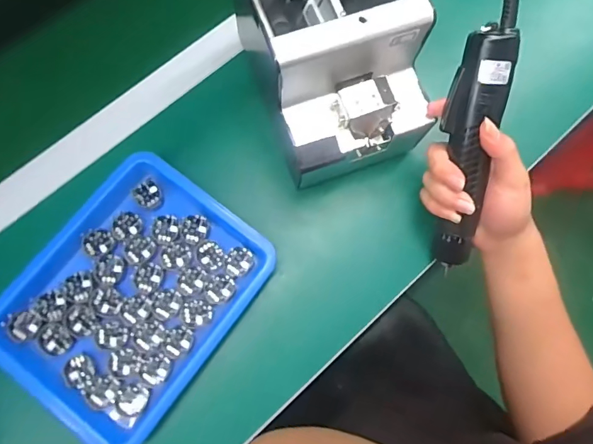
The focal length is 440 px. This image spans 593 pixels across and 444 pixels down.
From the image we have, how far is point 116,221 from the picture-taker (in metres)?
0.405

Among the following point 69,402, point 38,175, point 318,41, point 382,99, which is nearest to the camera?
point 318,41

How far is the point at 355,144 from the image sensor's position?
14.08 inches

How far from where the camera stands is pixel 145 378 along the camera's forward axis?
1.273ft

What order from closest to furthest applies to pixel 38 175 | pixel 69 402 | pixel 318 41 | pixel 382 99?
pixel 318 41, pixel 382 99, pixel 69 402, pixel 38 175

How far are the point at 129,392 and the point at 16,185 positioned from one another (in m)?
0.228

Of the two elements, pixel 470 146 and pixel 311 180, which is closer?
pixel 470 146

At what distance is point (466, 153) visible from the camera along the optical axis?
35.6 centimetres

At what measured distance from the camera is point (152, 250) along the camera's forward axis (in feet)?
1.329

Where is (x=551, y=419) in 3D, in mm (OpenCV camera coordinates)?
(221, 171, 388)

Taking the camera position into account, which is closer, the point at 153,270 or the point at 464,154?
the point at 464,154

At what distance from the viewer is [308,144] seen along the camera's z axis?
1.168 feet

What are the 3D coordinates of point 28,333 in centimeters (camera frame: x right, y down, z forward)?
(-23.6, 9.7, 38.9)

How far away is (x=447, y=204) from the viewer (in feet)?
1.194

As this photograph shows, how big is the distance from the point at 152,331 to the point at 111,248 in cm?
8.5

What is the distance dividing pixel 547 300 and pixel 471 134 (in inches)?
6.61

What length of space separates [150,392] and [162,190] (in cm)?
18.0

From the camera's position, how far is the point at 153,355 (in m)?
0.390

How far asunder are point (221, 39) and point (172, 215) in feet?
0.660

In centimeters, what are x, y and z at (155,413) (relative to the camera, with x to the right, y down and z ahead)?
(-11.8, 15.9, 37.3)

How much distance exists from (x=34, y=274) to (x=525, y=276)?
432 mm

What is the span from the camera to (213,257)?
1.330ft

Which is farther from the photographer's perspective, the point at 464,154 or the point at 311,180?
the point at 311,180
